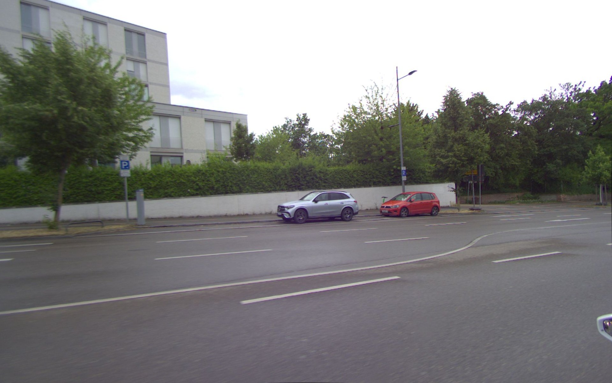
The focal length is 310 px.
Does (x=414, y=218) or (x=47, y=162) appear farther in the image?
(x=414, y=218)

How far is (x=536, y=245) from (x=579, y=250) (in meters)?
0.95

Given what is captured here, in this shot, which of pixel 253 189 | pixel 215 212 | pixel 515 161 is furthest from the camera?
pixel 515 161

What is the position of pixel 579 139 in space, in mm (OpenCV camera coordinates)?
(35068, -6719, 40496)

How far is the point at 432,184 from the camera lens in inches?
1195

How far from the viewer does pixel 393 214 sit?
20.4 m

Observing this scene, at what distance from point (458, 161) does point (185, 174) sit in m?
18.8

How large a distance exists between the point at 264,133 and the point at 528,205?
1367 inches

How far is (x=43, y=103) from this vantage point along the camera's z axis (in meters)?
11.2

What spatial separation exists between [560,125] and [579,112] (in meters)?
4.91

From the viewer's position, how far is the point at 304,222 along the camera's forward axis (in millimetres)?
15894

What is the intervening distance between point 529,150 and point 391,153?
72.8ft

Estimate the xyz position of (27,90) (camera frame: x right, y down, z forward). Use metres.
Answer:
(-10.26, -3.61, 11.47)

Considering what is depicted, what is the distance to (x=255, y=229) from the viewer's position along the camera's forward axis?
13.0 m

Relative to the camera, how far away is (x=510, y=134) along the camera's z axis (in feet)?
127

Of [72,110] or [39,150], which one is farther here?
[39,150]

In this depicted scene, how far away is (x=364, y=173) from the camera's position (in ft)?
87.6

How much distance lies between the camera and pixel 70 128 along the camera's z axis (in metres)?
12.6

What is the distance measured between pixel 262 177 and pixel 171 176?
5.99 metres

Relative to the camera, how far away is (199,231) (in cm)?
1221

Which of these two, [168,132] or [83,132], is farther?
[168,132]

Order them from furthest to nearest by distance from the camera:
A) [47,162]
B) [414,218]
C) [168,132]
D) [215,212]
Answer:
[168,132] > [215,212] > [414,218] > [47,162]

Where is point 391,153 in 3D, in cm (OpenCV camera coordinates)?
(735, -345, 2768)
